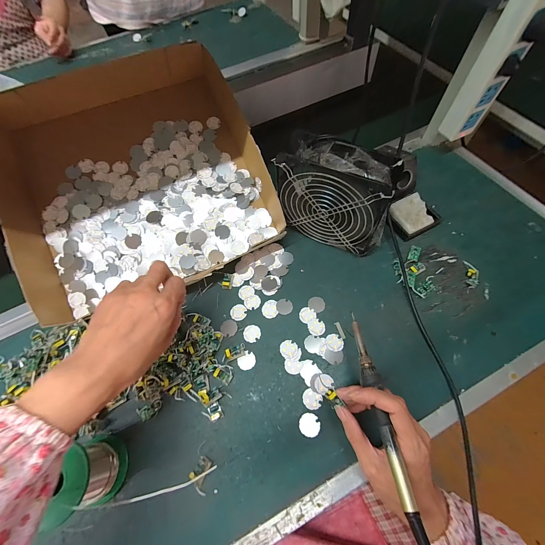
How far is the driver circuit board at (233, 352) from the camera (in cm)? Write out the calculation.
Endpoints: (224, 357), (245, 349)
Physical span ≈ 3.1 cm
Apparent span = sqrt((245 - 224)^2 + (357 - 349)^2) = 22 px
Focal length ≈ 260 px
Distance = focal length * physical span / apparent span = 260 * 3.1 / 22 = 36.6 cm
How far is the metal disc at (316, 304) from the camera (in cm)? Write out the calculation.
Endpoints: (307, 304), (325, 304)
Physical span ≈ 2.6 cm
Apparent span = 325 - 307 = 18 px
Distance = focal length * physical span / apparent span = 260 * 2.6 / 18 = 37.6 cm
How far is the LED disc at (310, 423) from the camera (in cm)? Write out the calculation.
Endpoints: (309, 412), (309, 438)
Physical span ≈ 3.1 cm
Apparent span = 438 - 412 = 26 px
Distance = focal length * physical span / apparent span = 260 * 3.1 / 26 = 31.0 cm
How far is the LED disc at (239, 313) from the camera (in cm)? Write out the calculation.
Endpoints: (229, 312), (247, 312)
Physical span ≈ 2.6 cm
Apparent span = 247 - 229 = 18 px
Distance = focal length * physical span / apparent span = 260 * 2.6 / 18 = 37.6 cm
